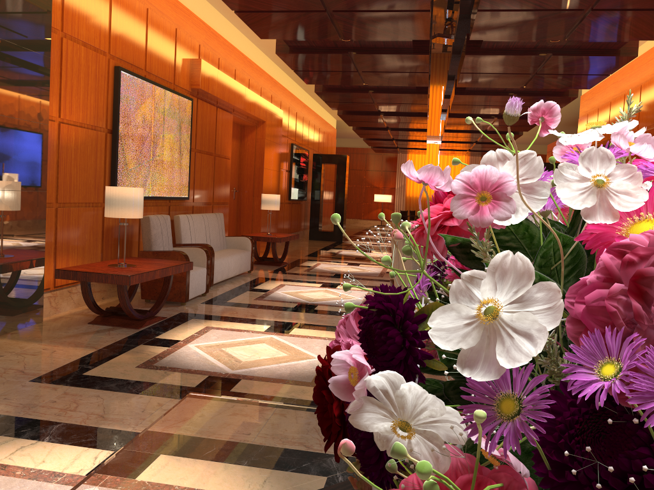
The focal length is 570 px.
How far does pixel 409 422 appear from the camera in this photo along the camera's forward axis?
0.39m

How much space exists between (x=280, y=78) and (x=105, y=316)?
8904mm

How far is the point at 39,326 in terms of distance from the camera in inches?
196

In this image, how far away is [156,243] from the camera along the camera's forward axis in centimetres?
636

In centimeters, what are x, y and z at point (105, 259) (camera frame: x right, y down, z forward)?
(-244, 41, 621)

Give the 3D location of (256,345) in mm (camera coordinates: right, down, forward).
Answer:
(-592, 1034, 4748)

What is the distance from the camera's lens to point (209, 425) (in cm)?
128

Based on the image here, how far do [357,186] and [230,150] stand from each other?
18.1 metres

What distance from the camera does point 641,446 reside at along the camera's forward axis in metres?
0.34

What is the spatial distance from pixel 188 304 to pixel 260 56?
6.72m

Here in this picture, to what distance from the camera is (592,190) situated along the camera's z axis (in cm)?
42

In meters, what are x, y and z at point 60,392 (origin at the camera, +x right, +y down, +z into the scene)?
(-1.63, 1.04, 3.46)

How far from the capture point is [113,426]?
300 cm

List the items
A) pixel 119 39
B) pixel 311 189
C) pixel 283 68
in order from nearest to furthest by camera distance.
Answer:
pixel 119 39
pixel 283 68
pixel 311 189

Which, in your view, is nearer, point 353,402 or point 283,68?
point 353,402

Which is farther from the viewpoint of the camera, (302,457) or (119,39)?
(119,39)

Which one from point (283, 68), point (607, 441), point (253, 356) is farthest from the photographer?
point (283, 68)

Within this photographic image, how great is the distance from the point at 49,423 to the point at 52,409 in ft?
0.66

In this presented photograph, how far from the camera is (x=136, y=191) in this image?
5118 mm

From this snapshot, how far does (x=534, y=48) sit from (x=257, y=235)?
5.37 meters

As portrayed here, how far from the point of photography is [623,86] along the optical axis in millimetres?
10537

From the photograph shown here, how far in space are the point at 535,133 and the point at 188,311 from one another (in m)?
19.5

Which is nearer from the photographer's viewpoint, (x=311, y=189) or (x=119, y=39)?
(x=119, y=39)
